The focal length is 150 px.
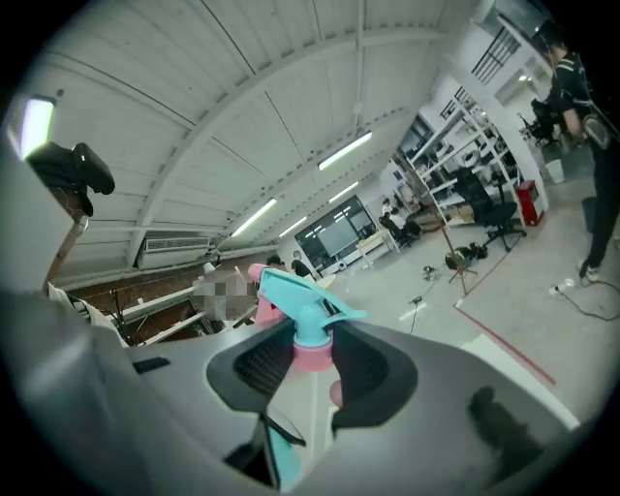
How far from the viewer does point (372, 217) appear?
5.948m

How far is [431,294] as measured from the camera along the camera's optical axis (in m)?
1.690

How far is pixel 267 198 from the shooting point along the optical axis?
3.058 metres

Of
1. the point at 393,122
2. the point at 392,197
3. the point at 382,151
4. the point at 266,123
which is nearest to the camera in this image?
the point at 266,123

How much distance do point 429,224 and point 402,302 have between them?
11.933ft

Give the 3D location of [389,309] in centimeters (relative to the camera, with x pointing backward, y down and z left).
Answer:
(-206.4, 94.7, -119.3)

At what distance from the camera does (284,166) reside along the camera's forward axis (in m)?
2.555

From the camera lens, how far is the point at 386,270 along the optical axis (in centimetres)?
360.5

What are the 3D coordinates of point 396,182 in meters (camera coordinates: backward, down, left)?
(-5.603, -2.934, -3.620)

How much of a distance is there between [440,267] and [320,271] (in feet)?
15.608

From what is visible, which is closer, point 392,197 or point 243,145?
point 243,145

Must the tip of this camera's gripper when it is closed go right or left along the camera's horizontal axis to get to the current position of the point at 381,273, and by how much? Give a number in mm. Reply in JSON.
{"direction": "right", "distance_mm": 1772}

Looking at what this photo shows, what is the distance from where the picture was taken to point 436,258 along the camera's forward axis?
241.0cm

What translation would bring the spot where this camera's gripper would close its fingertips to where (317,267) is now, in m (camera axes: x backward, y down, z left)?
(-6.239, 0.754, -0.148)

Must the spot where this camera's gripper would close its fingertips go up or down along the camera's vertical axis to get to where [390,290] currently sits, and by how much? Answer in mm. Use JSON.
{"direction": "down", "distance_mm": 733}

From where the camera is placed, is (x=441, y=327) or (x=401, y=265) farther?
(x=401, y=265)

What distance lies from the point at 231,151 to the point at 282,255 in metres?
5.083

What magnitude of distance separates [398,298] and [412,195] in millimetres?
5505

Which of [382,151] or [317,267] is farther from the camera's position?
[317,267]

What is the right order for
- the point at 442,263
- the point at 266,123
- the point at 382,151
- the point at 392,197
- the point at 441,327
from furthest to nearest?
the point at 392,197 → the point at 382,151 → the point at 442,263 → the point at 266,123 → the point at 441,327

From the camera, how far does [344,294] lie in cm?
382.9

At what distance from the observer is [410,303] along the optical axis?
1849 millimetres

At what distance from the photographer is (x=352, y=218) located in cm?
596.2

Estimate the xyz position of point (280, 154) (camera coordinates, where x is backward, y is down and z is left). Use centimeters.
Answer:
(-219.6, -161.0, 56.9)

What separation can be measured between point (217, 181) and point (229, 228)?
1.601m

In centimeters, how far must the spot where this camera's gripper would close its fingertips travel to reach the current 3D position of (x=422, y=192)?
180.1

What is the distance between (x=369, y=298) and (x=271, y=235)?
392.7 centimetres
